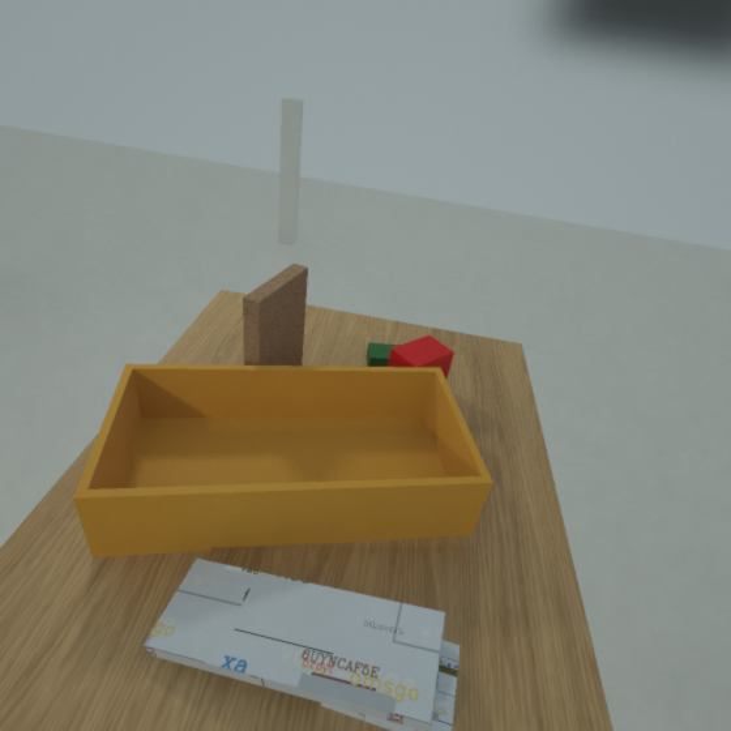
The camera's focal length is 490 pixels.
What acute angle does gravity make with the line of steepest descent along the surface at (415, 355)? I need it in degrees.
89

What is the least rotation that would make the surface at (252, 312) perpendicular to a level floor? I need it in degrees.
0

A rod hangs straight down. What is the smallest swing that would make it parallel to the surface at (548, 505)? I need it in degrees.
90

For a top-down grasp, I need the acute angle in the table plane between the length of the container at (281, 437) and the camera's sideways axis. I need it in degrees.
9

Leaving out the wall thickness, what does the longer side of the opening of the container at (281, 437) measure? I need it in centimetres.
34.5

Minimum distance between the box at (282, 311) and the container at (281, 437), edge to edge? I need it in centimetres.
1.4

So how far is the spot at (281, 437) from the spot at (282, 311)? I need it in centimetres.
15.1

